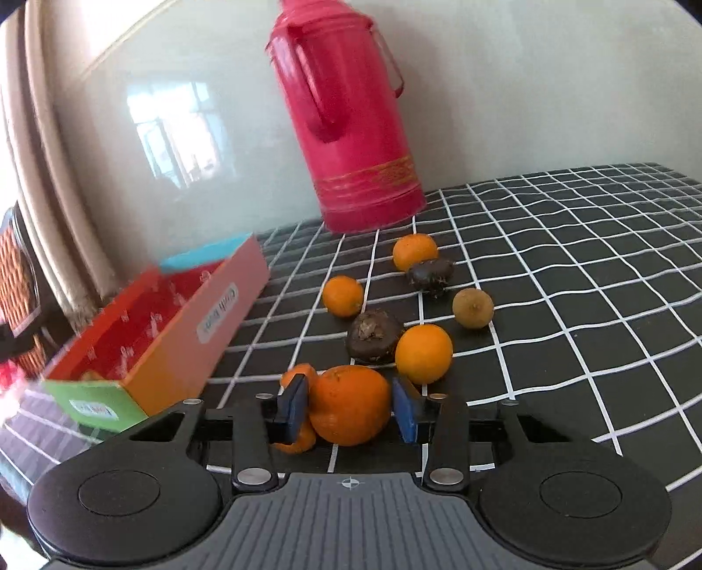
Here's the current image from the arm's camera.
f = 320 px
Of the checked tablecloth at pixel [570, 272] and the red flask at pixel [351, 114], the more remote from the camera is the red flask.
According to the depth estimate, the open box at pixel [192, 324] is 8.9 inches from the camera.
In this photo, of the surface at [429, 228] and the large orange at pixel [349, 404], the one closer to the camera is the large orange at pixel [349, 404].
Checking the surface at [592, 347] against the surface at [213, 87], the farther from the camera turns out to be the surface at [213, 87].
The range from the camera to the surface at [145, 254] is 25.5 inches.
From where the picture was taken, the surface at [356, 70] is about 12.1 inches away.
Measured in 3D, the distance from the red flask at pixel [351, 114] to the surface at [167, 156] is 16.1 inches.
